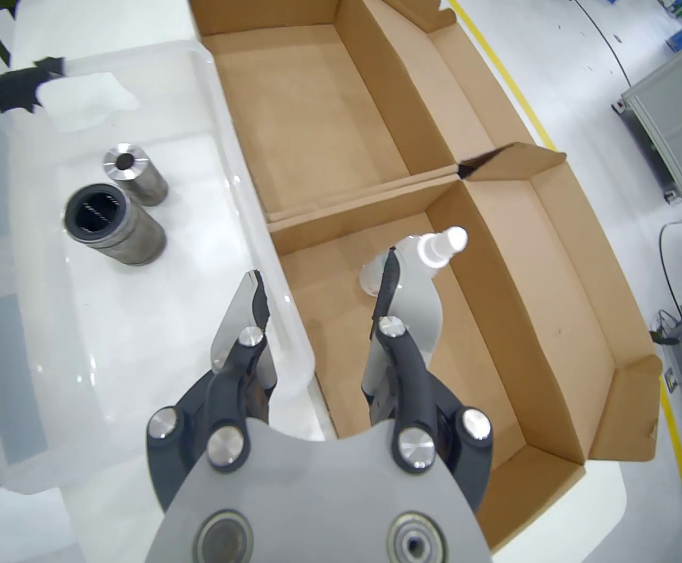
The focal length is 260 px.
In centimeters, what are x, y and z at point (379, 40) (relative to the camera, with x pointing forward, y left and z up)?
(30.4, -5.9, 29.1)

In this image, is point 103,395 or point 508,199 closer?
point 103,395

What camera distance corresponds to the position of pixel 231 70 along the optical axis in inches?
12.41

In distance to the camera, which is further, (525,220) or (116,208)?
(525,220)

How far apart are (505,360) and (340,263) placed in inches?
8.57

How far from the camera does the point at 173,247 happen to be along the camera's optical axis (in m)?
0.258

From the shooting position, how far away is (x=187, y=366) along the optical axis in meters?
0.238

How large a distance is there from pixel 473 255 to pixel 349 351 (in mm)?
173

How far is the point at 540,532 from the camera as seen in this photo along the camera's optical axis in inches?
10.68

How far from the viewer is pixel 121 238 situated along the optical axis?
0.196 m

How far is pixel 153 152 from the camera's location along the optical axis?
0.276m

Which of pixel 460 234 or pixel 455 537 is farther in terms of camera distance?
pixel 460 234

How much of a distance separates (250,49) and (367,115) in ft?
0.593

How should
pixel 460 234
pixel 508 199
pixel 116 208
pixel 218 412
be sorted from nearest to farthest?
pixel 218 412 < pixel 460 234 < pixel 116 208 < pixel 508 199

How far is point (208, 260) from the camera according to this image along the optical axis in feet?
0.860

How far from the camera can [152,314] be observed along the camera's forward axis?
241 millimetres

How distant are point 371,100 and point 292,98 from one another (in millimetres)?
109

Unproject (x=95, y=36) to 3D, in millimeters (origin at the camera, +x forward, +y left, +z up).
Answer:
(295, 310, 310)

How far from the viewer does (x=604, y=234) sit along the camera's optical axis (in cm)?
33.6

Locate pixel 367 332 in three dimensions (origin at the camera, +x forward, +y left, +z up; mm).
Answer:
(274, -38, -65)

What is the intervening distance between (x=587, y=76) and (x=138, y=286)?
3.035 m

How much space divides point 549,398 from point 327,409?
226 mm

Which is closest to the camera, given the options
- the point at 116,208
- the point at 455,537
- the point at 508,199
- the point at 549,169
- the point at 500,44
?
the point at 455,537
